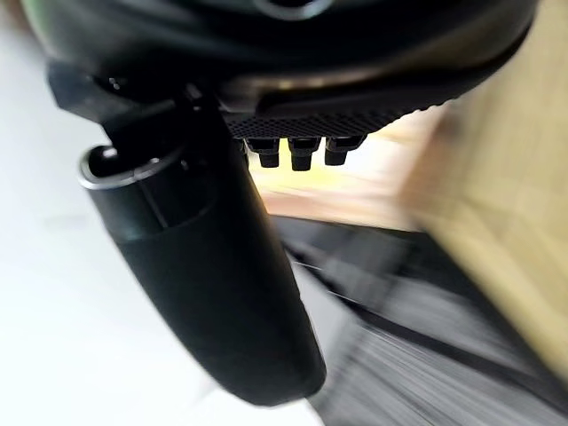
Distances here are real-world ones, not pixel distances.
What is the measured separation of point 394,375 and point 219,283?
99.5 cm

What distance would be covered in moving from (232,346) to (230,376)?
1.4 cm

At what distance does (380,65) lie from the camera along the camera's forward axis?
0.173 feet

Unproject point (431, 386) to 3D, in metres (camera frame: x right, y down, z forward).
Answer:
(0.422, 0.468, 0.755)

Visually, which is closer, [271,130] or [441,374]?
[271,130]

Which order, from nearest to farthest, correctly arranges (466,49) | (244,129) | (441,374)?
(466,49) < (244,129) < (441,374)

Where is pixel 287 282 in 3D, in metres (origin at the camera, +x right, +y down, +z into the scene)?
(0.002, 0.018, 0.080)

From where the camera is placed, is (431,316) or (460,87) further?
(431,316)

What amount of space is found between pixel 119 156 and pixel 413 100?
68 mm

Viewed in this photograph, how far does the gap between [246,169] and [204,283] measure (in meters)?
0.030

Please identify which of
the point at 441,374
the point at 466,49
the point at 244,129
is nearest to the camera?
the point at 466,49

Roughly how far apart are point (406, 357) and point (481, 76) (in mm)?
995

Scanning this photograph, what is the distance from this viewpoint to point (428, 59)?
0.053 m

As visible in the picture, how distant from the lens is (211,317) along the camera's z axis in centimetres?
6.9

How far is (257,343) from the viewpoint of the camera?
3.02 inches

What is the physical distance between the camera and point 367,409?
2.788ft

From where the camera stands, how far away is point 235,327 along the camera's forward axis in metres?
0.072

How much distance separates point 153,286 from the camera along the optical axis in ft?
0.210

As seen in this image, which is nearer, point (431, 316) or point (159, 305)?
point (159, 305)

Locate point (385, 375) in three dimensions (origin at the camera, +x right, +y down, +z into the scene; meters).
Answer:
(0.338, 0.508, 0.878)

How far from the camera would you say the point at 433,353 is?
31.54 inches

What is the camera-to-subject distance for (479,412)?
25.03 inches

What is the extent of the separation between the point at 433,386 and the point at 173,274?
0.940 meters
